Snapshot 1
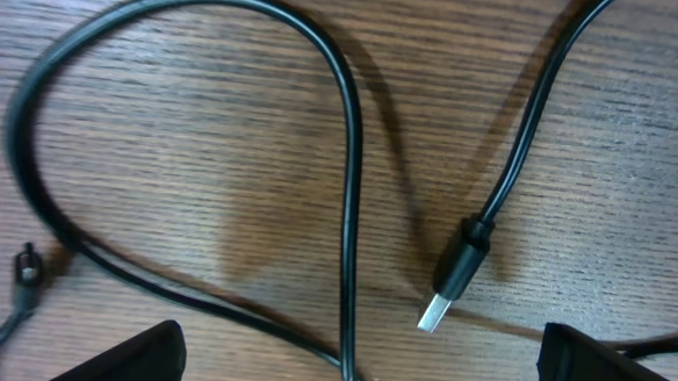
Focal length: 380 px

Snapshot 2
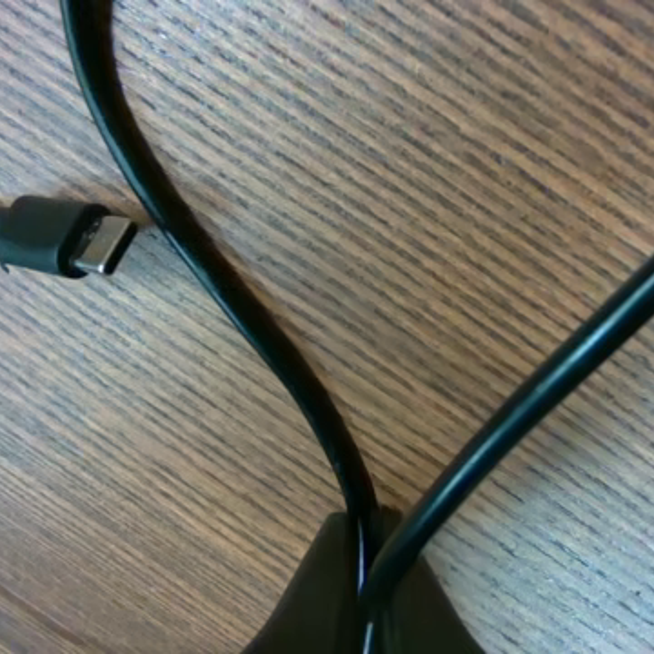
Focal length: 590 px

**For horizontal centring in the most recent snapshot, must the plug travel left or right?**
right

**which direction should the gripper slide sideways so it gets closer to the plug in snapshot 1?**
right

